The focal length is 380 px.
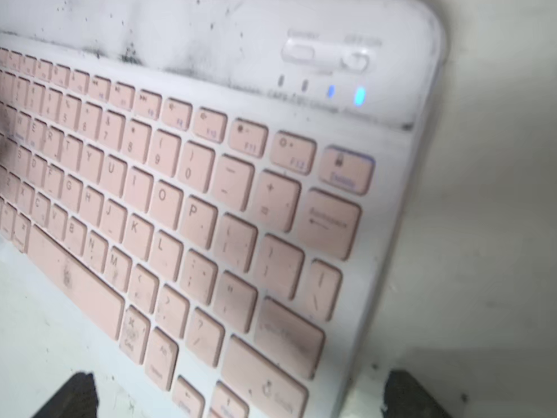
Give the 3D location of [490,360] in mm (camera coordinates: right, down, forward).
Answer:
(47, 31, 95)

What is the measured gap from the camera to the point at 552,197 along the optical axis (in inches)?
3.38

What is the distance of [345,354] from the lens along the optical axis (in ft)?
0.369

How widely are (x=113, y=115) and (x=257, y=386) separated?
0.113m

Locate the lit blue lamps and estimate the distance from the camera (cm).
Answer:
(359, 96), 10.3 cm

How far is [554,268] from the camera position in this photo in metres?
0.087

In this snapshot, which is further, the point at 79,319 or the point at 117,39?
the point at 79,319

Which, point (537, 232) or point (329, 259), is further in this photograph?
point (329, 259)

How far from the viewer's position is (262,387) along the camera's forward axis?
0.127 meters

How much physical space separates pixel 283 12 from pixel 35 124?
15.4 cm

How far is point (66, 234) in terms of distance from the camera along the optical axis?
17.8 centimetres

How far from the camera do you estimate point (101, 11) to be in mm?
156

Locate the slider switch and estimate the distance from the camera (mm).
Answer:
(355, 61), 102 mm

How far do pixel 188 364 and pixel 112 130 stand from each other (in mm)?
93

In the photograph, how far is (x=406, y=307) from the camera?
103 mm

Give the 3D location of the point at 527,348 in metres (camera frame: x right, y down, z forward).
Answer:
(0.053, 0.028, 0.091)

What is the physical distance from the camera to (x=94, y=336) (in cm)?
17.3

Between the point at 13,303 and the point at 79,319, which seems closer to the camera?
the point at 79,319

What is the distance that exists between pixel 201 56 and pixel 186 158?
3.4cm
